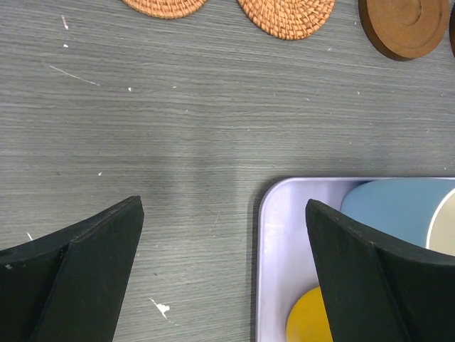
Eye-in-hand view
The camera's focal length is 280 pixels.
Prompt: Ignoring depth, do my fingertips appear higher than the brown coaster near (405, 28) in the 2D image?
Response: no

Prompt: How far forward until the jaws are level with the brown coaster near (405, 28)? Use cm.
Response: 21.9 centimetres

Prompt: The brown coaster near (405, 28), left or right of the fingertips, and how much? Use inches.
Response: right by 7.4 inches

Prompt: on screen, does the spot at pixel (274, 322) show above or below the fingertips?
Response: below

